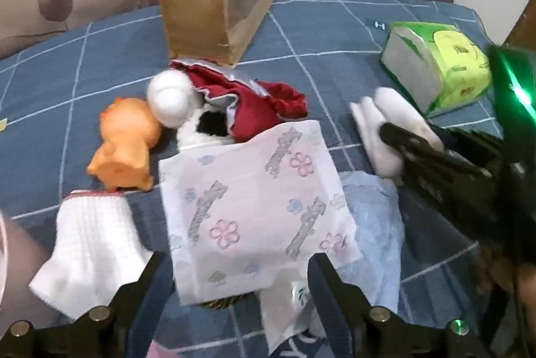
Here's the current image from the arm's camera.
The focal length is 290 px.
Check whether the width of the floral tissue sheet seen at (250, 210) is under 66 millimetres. no
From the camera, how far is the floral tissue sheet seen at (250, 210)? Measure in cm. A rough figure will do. 14 centimetres
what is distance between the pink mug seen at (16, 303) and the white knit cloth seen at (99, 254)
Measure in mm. 65 millimetres
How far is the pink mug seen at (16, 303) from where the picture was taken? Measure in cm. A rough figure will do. 12 centimetres
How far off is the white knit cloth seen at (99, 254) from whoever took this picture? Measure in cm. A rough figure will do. 16 centimetres
